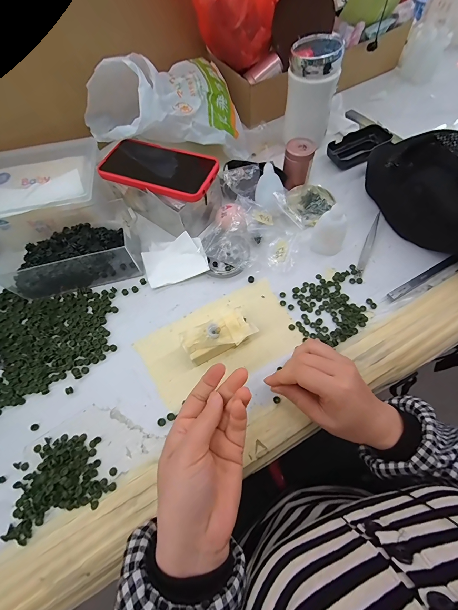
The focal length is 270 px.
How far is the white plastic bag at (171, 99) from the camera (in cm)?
43.6
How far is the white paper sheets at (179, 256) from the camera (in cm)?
40.4
